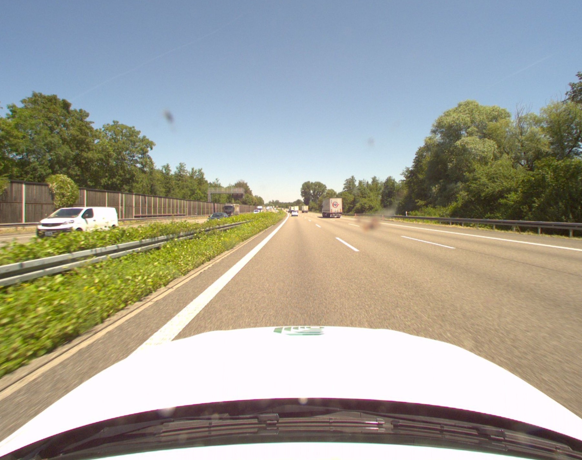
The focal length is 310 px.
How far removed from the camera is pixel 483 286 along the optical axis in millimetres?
6026

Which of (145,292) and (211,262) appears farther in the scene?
(211,262)

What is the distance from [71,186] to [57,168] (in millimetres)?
3702

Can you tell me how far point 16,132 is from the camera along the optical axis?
3112 cm

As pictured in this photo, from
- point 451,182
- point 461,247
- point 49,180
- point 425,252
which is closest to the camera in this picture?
point 425,252

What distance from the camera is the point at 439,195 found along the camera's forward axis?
50.5 metres

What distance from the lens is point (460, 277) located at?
6.87 metres

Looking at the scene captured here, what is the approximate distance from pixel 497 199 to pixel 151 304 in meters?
29.3

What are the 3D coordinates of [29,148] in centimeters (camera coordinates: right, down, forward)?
(-2511, -783, 2986)

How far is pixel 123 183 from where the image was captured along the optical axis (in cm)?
5021

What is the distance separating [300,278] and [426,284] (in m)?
2.63

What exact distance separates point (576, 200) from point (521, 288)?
17414 mm

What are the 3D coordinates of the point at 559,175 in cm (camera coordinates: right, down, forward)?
(1687, -341, 1922)

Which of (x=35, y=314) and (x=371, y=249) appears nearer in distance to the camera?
(x=35, y=314)

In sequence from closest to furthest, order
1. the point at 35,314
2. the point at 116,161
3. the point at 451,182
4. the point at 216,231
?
the point at 35,314 < the point at 216,231 < the point at 116,161 < the point at 451,182

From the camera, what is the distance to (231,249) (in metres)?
13.0

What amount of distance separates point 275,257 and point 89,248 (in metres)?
5.32

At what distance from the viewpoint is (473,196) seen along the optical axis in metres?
29.6

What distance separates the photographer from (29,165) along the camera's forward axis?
30430 mm

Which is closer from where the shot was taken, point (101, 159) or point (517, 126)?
point (101, 159)

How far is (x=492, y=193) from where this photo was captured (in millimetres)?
25213

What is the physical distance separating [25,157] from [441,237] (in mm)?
40427

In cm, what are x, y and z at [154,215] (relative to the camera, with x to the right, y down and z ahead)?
(-2302, -241, 5281)
